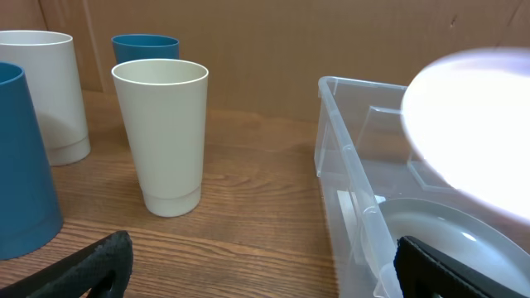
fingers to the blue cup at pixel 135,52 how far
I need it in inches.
My estimate: 13.5 in.
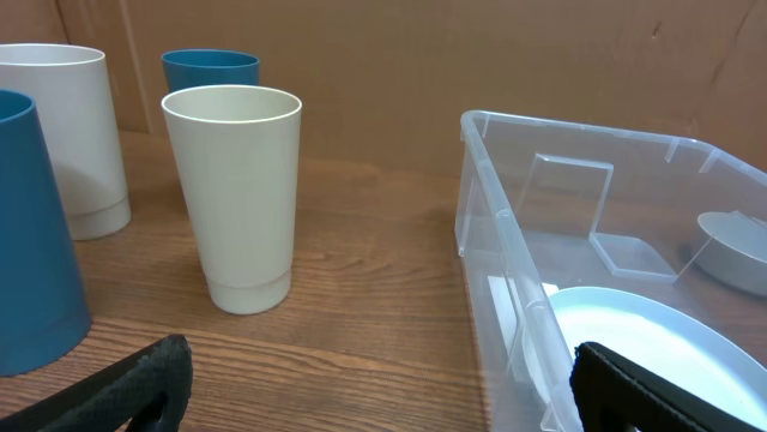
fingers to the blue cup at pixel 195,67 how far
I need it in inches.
My estimate: 13.5 in.
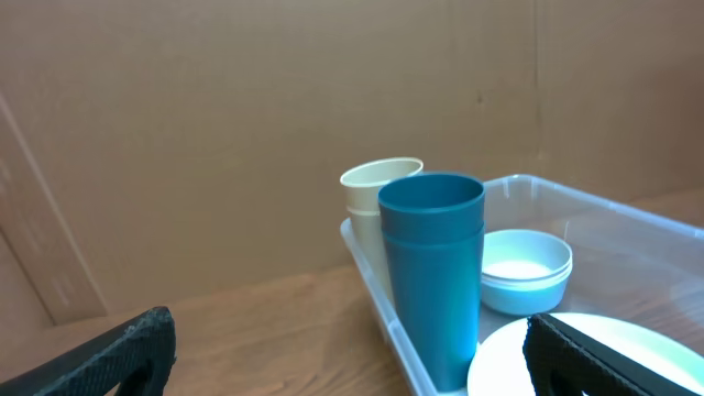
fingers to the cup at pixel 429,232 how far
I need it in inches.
My estimate: 7.3 in.
